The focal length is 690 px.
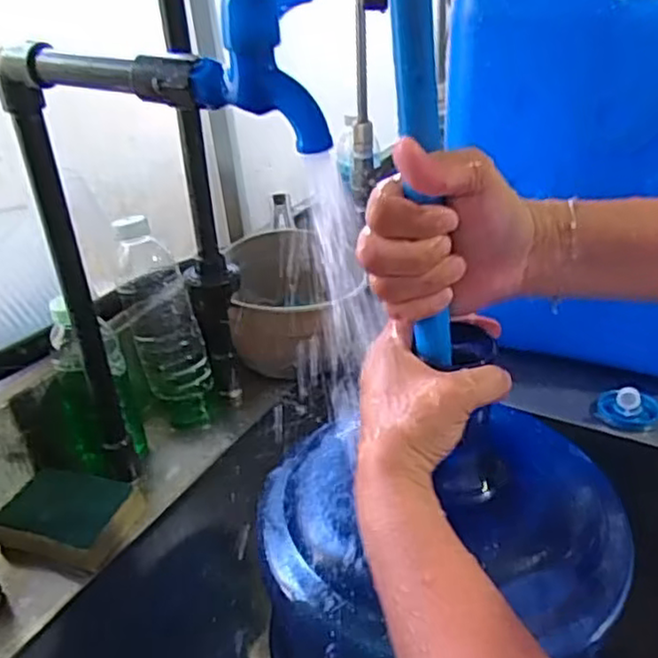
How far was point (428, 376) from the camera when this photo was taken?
0.387 metres

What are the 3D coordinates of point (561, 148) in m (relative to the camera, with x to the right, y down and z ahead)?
(0.207, -0.159, 0.614)

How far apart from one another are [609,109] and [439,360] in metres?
0.331

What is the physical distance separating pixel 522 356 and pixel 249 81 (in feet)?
1.575

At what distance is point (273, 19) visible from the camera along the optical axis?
1.150 ft

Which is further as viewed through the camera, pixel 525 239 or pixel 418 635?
pixel 525 239

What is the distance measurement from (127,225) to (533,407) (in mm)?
427

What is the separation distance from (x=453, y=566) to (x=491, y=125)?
438 mm

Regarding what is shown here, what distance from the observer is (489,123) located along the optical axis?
635 mm

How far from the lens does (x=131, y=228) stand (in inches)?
25.19

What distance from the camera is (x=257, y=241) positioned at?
80.7cm

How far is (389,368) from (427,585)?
127 mm

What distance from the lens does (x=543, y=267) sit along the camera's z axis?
14.97 inches

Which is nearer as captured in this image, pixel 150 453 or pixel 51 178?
pixel 51 178

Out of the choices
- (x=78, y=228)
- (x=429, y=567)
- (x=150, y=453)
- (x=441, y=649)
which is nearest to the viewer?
(x=441, y=649)

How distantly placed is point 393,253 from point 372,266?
0.046 ft

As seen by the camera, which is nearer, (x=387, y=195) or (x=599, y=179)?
(x=387, y=195)

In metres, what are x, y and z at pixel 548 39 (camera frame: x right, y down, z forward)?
(0.183, -0.239, 0.579)

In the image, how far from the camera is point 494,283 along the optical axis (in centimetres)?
38.4

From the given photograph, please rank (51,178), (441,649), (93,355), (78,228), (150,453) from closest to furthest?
(441,649) < (51,178) < (93,355) < (150,453) < (78,228)

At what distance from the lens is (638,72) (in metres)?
0.568

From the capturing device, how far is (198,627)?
0.839 meters

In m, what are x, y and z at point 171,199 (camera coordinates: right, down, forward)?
(-0.199, -0.163, 0.904)
